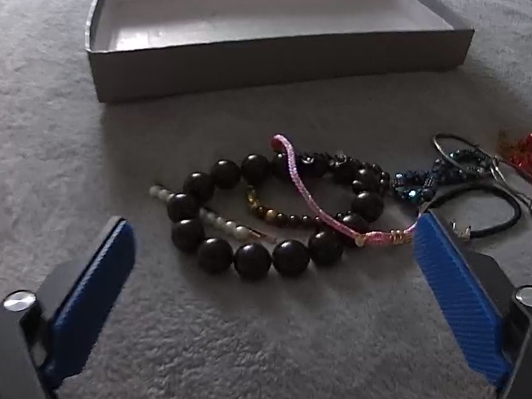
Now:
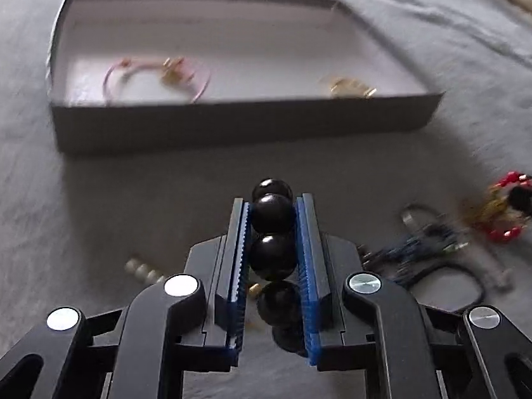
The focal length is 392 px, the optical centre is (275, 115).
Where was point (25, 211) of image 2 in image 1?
[65, 149]
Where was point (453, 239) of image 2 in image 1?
[486, 164]
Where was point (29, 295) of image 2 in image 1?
[58, 213]
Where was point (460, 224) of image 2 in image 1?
[495, 152]
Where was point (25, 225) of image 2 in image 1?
[64, 160]
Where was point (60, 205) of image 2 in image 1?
[97, 142]
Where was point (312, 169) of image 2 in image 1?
[340, 103]
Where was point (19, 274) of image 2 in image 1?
[53, 198]
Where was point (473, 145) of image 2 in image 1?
[512, 82]
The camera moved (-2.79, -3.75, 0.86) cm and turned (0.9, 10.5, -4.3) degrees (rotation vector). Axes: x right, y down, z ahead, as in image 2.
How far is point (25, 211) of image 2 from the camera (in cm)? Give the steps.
Same point in image 1: (65, 149)
Lens distortion: too large to triangulate
Estimated depth ≈ 16.8 cm
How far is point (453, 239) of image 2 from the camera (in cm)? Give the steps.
Same point in image 1: (486, 164)
Lens distortion: too large to triangulate
Estimated depth ≈ 21.8 cm
